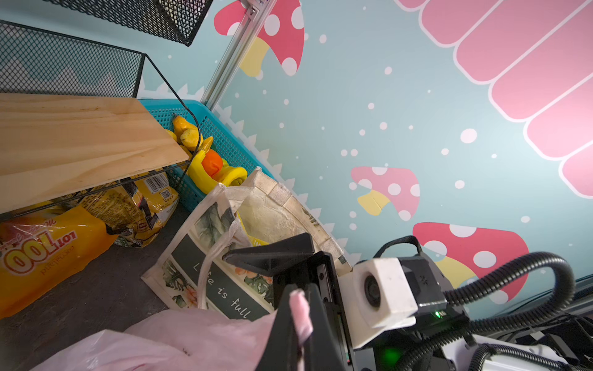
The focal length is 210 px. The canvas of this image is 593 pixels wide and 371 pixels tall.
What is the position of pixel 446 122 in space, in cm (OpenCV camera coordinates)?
(34.1, -12.3, 48.4)

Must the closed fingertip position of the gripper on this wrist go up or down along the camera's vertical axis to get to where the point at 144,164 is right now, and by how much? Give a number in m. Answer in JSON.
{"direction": "up", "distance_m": 0.071}

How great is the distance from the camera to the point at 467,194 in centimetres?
50.7

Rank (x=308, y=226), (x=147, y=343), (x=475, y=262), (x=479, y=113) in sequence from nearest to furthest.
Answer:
(x=147, y=343) < (x=308, y=226) < (x=479, y=113) < (x=475, y=262)

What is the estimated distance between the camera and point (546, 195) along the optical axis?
0.457 metres

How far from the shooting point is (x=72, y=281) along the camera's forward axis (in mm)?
312

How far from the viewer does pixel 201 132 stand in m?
0.670

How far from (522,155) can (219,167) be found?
2.306 feet

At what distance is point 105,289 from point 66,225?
0.380 feet

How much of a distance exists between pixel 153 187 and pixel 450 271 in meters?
0.745

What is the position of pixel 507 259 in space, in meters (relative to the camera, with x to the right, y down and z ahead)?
(0.515, 0.187, 0.515)

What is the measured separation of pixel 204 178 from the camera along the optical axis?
0.436 m

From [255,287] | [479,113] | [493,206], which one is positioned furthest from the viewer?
[493,206]

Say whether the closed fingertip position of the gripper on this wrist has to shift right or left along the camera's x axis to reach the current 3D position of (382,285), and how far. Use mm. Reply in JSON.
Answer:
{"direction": "right", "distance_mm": 51}

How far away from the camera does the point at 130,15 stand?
0.230 metres

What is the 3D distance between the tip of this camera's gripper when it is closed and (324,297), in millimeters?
107

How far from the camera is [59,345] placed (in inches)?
10.67

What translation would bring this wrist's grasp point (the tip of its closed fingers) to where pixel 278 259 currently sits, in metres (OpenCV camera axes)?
(-0.021, 0.023, 0.109)

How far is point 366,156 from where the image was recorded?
564 mm

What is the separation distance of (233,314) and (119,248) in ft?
0.790

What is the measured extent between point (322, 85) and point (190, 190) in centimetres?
40.9

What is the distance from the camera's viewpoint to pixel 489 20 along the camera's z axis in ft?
1.361

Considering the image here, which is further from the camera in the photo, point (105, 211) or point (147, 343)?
point (105, 211)

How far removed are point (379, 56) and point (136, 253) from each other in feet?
2.128

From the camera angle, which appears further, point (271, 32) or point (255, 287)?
point (271, 32)

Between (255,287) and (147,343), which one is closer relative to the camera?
(147,343)

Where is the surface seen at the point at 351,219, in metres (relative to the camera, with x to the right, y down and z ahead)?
(0.155, 0.112, 0.625)
